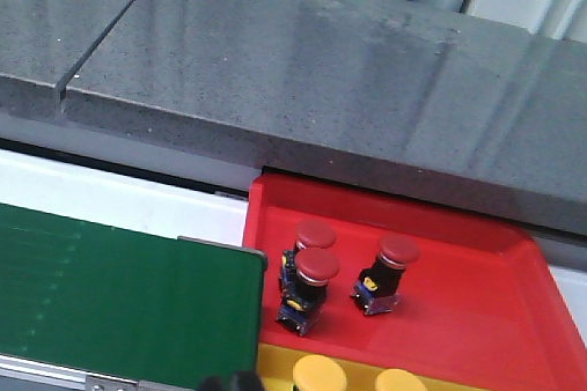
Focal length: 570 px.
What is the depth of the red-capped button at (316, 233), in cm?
52.5
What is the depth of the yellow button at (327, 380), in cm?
39.8
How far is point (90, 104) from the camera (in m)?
0.599
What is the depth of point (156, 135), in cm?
61.4
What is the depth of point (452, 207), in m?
0.643
